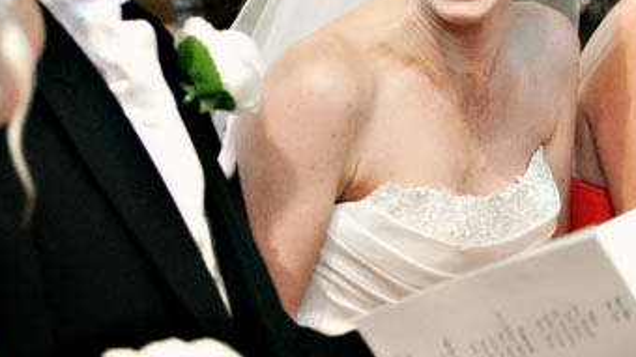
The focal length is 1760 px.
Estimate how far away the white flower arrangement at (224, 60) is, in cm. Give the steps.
Endpoints: (203, 19), (204, 111)
Real size ≈ 11.4 cm
Size in pixels = sqrt((204 - 203)^2 + (111 - 19)^2) = 92 px
Depth = focal length * real size / size in pixels = 1760 * 11.4 / 92 = 218.1 cm
